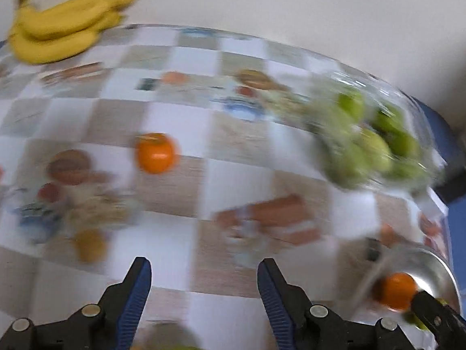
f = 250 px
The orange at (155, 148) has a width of 0.03 m.
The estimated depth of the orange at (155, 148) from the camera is 0.20 m.
